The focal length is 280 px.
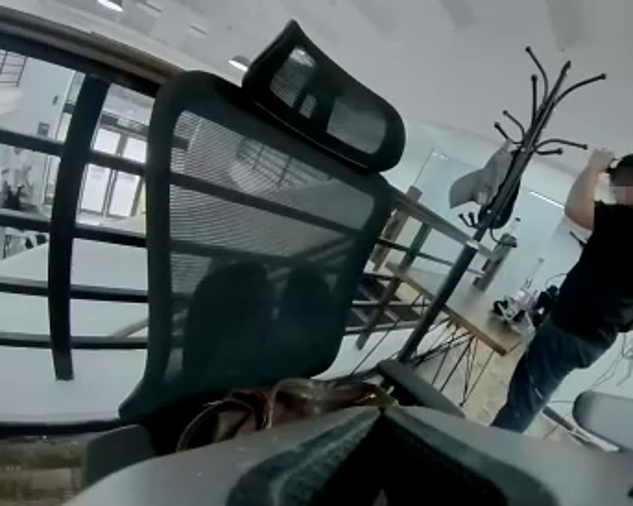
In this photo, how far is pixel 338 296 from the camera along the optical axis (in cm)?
62.7

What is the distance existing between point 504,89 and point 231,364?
4.04 m

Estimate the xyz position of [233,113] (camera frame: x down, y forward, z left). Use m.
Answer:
(-0.200, 0.386, 0.125)

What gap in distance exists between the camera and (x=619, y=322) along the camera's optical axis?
682 millimetres

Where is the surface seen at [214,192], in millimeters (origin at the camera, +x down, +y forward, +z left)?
(-87, 406, 149)

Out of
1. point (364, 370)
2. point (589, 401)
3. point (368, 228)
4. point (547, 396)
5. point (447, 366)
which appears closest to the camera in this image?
point (589, 401)

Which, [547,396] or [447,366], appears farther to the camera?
[447,366]

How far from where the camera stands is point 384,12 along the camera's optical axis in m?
3.08

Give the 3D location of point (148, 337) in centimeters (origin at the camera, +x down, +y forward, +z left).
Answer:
(11.5, 37.1, 24.1)

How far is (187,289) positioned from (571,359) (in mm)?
1344

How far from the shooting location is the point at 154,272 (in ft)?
1.20

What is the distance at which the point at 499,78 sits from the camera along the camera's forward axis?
8.864 ft

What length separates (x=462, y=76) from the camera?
3.04 metres

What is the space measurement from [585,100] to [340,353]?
3.54 metres

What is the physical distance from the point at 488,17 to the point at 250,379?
13.462 feet

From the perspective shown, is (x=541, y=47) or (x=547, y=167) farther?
(x=547, y=167)

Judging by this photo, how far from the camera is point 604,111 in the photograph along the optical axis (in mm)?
1808

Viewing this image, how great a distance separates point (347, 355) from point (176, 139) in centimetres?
138.3

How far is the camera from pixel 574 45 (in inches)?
71.06

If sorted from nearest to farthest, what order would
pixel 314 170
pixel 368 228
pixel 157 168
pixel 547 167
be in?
pixel 157 168, pixel 314 170, pixel 368 228, pixel 547 167

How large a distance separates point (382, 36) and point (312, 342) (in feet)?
14.99

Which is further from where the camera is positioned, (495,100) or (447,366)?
(495,100)

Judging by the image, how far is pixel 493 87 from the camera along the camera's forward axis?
2.81m
